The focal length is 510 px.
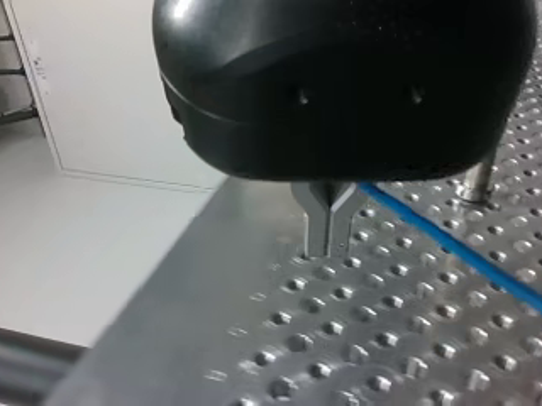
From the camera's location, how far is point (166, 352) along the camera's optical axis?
18.3 centimetres

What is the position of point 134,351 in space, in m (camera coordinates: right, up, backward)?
(-0.049, -0.053, -0.184)

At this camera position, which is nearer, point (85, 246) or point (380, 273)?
point (380, 273)

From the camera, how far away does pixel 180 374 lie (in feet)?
0.57

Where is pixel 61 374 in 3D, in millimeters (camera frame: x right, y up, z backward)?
(-85, -70, -211)

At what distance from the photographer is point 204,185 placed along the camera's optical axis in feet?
4.97

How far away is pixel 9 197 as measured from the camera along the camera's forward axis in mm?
1565

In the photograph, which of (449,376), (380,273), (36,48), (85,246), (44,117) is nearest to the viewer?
(449,376)

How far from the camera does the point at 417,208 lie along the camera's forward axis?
25.5cm

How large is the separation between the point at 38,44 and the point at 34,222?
19.20 inches

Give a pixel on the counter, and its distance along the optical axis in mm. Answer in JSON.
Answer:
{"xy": [381, 347], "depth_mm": 180}

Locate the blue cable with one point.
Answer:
(507, 281)

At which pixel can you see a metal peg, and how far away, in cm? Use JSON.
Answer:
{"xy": [476, 180], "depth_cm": 25.3}

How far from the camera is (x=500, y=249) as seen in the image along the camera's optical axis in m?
0.23

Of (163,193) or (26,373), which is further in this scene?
(163,193)

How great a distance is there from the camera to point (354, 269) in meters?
0.22

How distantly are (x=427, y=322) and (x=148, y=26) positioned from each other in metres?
1.27

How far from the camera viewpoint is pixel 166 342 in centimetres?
18.7

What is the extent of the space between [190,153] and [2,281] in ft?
1.88

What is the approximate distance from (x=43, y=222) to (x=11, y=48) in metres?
0.66
